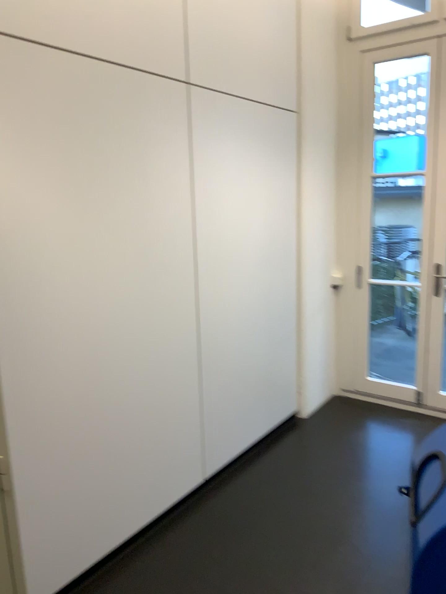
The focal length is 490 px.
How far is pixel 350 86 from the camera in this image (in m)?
3.52

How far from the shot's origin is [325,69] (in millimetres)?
3527

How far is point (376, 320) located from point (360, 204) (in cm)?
112

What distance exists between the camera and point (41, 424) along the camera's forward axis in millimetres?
1846

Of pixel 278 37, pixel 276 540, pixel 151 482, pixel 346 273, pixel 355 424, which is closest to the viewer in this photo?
pixel 276 540

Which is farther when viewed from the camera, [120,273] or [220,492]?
[220,492]

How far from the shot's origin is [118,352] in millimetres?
2170

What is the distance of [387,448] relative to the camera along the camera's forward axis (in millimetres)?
3111

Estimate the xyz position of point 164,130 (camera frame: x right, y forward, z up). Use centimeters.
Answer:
(-27, 231, 75)

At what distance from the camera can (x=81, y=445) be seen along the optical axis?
203cm

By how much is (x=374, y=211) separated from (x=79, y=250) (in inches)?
128

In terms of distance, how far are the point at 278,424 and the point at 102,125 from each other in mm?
2249

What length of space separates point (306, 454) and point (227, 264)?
130 centimetres

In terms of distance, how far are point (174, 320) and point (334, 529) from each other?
127 cm

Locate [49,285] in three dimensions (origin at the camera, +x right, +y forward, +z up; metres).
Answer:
(-0.64, 1.83, 0.02)

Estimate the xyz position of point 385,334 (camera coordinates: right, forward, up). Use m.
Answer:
(1.42, 4.27, -0.38)

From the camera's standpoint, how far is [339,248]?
12.1ft

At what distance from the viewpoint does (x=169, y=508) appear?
251 centimetres

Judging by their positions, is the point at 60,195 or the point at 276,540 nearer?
the point at 60,195

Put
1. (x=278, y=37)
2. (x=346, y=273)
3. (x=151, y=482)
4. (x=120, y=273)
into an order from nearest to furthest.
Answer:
(x=120, y=273), (x=151, y=482), (x=278, y=37), (x=346, y=273)

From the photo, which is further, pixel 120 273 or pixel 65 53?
pixel 120 273

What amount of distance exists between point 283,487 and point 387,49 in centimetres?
292

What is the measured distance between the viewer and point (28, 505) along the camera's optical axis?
182 centimetres
